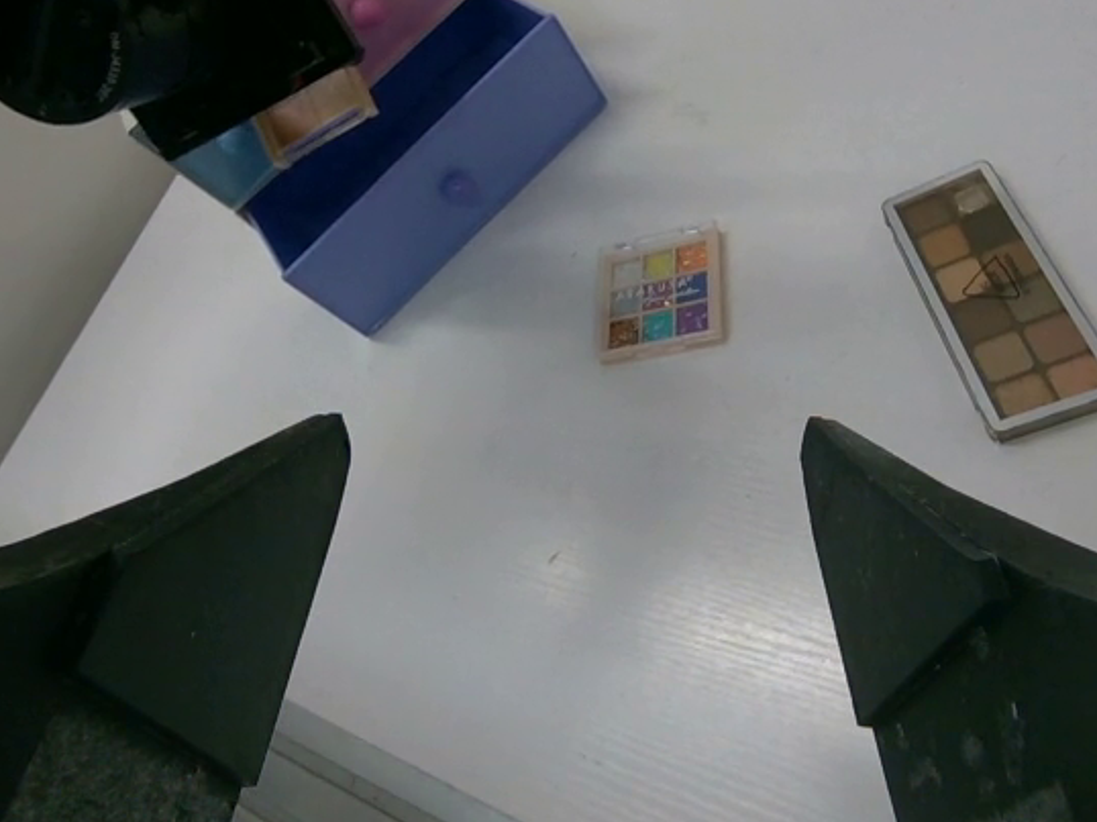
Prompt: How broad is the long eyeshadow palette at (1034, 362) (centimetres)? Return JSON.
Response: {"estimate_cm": 5.2}

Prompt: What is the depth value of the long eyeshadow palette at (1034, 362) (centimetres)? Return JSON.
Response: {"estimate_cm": 32.2}

